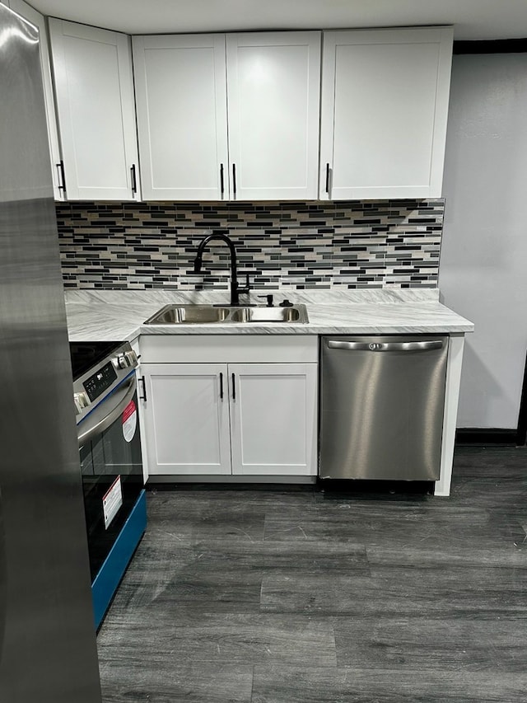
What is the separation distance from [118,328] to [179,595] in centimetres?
118

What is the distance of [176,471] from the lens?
9.09 feet

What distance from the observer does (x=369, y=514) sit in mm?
2574

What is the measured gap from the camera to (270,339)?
2572 millimetres

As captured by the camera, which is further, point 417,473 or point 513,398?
point 513,398

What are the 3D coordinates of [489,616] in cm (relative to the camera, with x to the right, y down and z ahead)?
(79, 93, 192)

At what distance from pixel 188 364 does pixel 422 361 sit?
1.11 m

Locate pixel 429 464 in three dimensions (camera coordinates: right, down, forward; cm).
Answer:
(81, 55, 265)

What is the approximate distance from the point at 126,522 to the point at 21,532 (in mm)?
1528

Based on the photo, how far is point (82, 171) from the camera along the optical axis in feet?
8.55

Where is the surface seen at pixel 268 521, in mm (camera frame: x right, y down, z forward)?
(25, 785, 2527)

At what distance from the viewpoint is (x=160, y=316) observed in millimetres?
2814

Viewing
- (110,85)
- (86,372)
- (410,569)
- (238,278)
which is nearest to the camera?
(86,372)

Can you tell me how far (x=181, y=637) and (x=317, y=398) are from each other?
121 centimetres

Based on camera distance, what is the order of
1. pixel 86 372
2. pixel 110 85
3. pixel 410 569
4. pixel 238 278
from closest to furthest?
pixel 86 372 < pixel 410 569 < pixel 110 85 < pixel 238 278

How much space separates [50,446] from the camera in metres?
0.73

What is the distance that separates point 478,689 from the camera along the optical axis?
1.62 meters

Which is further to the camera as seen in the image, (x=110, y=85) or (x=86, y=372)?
(x=110, y=85)

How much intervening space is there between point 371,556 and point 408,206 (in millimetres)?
1830

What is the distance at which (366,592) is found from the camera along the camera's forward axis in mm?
2049

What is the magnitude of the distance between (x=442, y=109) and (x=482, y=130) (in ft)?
1.51

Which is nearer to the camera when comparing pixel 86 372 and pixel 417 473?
pixel 86 372

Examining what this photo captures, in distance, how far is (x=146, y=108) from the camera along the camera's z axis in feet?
8.70
